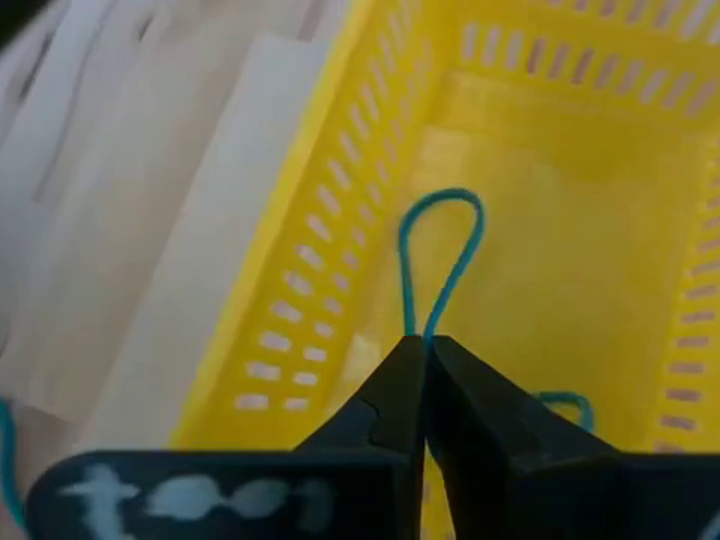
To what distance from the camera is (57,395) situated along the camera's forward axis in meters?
0.158

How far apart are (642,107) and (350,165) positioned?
100 millimetres

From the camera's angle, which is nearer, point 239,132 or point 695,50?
point 695,50

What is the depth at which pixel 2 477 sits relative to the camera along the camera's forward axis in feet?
0.503

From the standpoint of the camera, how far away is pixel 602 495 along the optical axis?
1.54 inches

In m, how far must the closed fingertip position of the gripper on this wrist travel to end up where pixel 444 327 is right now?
0.036

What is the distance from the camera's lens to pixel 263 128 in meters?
0.171

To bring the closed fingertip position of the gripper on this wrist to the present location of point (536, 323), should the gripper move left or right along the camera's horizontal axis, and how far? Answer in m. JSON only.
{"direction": "right", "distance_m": 0.036}

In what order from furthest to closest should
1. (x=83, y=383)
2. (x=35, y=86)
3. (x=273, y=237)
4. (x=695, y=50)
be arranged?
(x=35, y=86)
(x=83, y=383)
(x=695, y=50)
(x=273, y=237)

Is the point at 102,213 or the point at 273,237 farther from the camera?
the point at 102,213

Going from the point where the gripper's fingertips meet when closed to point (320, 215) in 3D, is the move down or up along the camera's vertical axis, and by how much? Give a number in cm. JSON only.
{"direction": "up", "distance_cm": 3.3}

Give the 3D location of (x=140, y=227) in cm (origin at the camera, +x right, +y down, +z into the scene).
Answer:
(-7.4, -1.4, 16.8)

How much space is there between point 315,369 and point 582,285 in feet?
0.269

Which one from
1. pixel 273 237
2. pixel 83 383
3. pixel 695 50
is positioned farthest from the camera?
pixel 83 383

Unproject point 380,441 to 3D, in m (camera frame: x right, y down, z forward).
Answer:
(0.003, 0.022, 0.062)

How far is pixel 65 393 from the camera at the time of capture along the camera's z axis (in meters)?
0.158

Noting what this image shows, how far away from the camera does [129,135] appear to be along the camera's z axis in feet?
0.584

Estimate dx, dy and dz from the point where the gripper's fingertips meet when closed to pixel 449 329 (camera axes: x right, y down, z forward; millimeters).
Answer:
(10, -3, 35)

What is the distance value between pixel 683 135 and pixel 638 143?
0.047ft

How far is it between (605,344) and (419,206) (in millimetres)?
69

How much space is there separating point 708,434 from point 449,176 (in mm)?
99

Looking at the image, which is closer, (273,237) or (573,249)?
(273,237)

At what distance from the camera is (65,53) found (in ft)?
0.627

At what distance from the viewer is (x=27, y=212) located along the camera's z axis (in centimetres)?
17.6

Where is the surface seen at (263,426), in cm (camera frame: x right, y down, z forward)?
(-2.3, 3.7, 11.6)

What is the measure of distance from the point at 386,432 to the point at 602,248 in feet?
0.359

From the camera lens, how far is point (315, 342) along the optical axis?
13.1 centimetres
